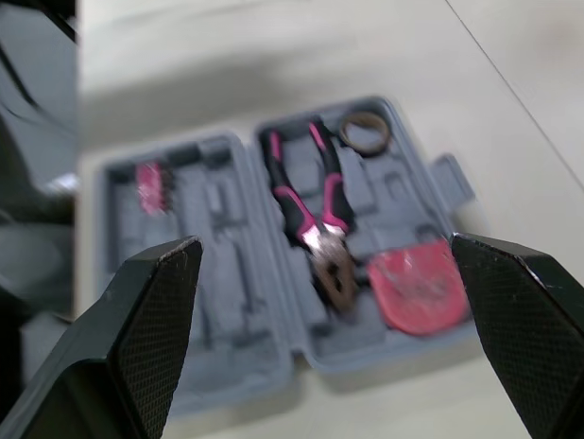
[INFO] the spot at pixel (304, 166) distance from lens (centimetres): 29.5
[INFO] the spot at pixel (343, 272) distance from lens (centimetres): 24.5
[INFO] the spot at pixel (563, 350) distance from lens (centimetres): 6.1
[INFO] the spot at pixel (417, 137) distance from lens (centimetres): 30.6
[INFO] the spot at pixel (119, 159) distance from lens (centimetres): 30.2
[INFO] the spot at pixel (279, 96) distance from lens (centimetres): 33.9
